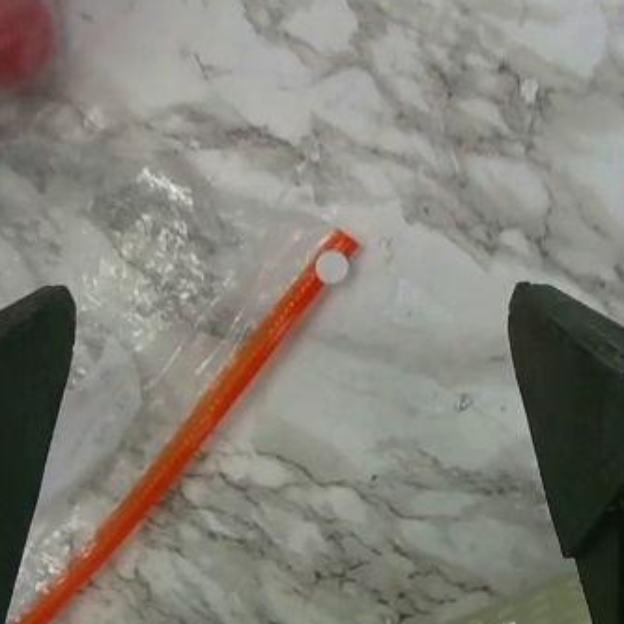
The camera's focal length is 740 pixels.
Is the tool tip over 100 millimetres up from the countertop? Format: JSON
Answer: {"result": true}
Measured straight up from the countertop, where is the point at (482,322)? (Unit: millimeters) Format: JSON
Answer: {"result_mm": 0}
